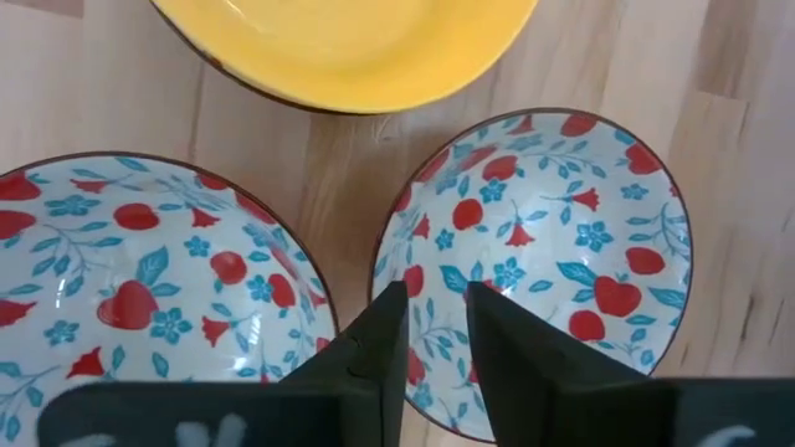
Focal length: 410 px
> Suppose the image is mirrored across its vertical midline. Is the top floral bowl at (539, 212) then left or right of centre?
Left.
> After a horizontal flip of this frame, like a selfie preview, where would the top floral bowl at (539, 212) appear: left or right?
Left.
